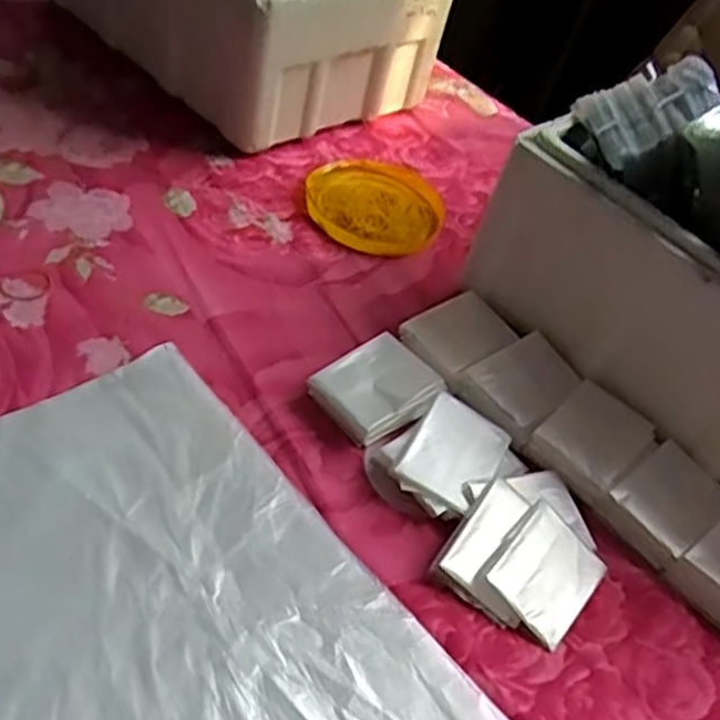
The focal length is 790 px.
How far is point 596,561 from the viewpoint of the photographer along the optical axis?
1.761ft

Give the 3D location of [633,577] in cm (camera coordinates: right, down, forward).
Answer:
(18.5, 14.8, 53.9)

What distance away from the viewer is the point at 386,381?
1.946 feet

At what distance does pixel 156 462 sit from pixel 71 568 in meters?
0.098

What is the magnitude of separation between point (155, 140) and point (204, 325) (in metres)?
0.268

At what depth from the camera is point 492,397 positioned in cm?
61.1

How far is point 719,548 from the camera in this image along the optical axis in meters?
0.545

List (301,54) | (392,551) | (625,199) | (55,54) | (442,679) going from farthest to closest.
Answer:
(55,54) → (301,54) → (625,199) → (392,551) → (442,679)

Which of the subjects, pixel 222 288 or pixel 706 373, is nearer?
pixel 706 373

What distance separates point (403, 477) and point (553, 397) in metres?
0.147

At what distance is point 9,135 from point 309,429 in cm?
43.4

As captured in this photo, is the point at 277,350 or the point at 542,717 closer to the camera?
the point at 542,717

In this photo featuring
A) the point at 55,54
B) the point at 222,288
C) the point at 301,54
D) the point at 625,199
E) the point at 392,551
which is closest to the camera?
the point at 392,551

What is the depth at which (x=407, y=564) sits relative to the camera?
50.9 centimetres

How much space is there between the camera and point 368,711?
0.432 m

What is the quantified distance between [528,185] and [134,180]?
1.218 feet

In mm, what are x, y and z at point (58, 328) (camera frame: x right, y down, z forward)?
(-231, -24, 596)

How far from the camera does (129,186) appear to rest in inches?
29.69

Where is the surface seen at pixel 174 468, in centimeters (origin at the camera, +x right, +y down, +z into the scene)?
(-12.6, 7.3, 52.4)

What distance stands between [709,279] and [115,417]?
16.23 inches

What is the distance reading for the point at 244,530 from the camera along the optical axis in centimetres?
49.8

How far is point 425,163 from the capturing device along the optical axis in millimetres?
860

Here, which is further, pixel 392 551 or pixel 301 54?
pixel 301 54
